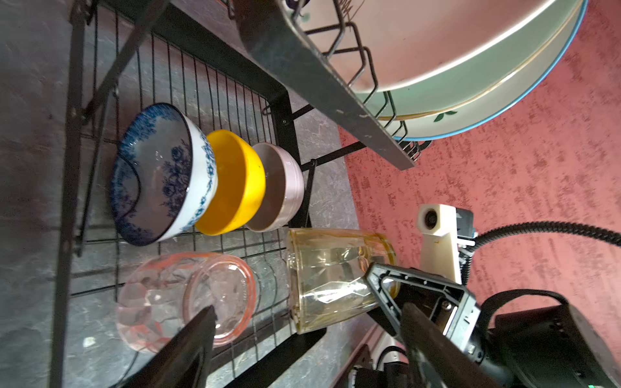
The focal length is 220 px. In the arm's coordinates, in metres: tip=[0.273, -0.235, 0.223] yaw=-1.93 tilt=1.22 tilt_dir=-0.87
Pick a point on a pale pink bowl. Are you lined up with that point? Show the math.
Pale pink bowl: pixel (283, 197)
Spot straight below the gripper: (184, 319)
Offset right in the image ≈ 0.085 m
Offset up in the image ≈ 0.118 m
Image right, in the arm's axes = (cos(yaw), sin(yaw)) = (cos(-1.93), sin(-1.93)) = (-0.352, -0.936)
Image up, in the arm's axes = (-sin(yaw), cos(yaw)) = (0.936, -0.352)
Move = offset right × image right + offset up × image up = 0.085 × (-0.352, -0.936) + 0.118 × (0.936, -0.352) = (0.081, -0.121) m
Target = tip + move = (0.273, -0.235) + (0.081, -0.121) = (0.354, -0.356) m
Length of the move = √(0.081² + (-0.121)²) = 0.146 m
Lined up (within 0.02 m)? 0.146 ≥ 0.02, so no
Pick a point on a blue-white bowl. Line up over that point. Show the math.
Blue-white bowl: pixel (165, 175)
Spot straight below the gripper: (184, 319)
Offset right in the image ≈ -0.013 m
Offset up in the image ≈ 0.130 m
Image right, in the arm's axes = (cos(yaw), sin(yaw)) = (cos(-1.93), sin(-1.93)) = (-0.352, -0.936)
Image up, in the arm's axes = (-sin(yaw), cos(yaw)) = (0.936, -0.352)
Move = offset right × image right + offset up × image up = -0.013 × (-0.352, -0.936) + 0.130 × (0.936, -0.352) = (0.126, -0.034) m
Target = tip + move = (0.273, -0.235) + (0.126, -0.034) = (0.399, -0.269) m
Length of the move = √(0.126² + (-0.034)²) = 0.131 m
Already lined up (within 0.02 m)? 0.131 ≥ 0.02, so no
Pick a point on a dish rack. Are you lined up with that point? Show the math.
Dish rack: pixel (173, 63)
Spot straight below the gripper: (184, 319)
Offset right in the image ≈ -0.042 m
Offset up in the image ≈ 0.299 m
Image right, in the arm's axes = (cos(yaw), sin(yaw)) = (cos(-1.93), sin(-1.93)) = (-0.352, -0.936)
Image up, in the arm's axes = (-sin(yaw), cos(yaw)) = (0.936, -0.352)
Move = offset right × image right + offset up × image up = -0.042 × (-0.352, -0.936) + 0.299 × (0.936, -0.352) = (0.295, -0.066) m
Target = tip + move = (0.273, -0.235) + (0.295, -0.066) = (0.568, -0.301) m
Length of the move = √(0.295² + (-0.066)²) = 0.302 m
Lined up (within 0.02 m)? 0.302 ≥ 0.02, so no
